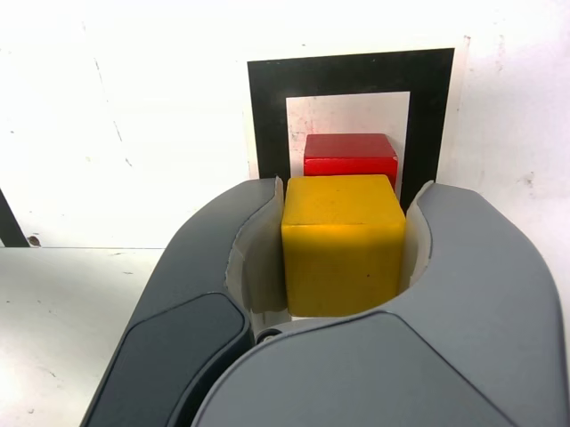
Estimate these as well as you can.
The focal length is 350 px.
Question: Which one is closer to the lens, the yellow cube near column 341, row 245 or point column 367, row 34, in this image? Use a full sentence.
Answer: Looking at the yellow cube near column 341, row 245 and point column 367, row 34, what sits nearer the lens is the yellow cube near column 341, row 245.

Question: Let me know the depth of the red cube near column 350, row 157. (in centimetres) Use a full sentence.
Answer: The z-distance from the camera to the red cube near column 350, row 157 is 14.8 centimetres.

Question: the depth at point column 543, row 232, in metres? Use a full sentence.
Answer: Point column 543, row 232 lies at roughly 0.197 metres from the camera.

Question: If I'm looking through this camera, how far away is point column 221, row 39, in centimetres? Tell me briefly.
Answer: Point column 221, row 39 is at a depth of 16.7 centimetres.

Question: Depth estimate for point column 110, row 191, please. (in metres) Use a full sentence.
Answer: Measured from the camera, point column 110, row 191 is 0.214 metres away.

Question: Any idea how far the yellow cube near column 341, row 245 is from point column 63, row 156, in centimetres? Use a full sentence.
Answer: Measured in 3D, the distance from the yellow cube near column 341, row 245 to point column 63, row 156 is 18.3 centimetres.

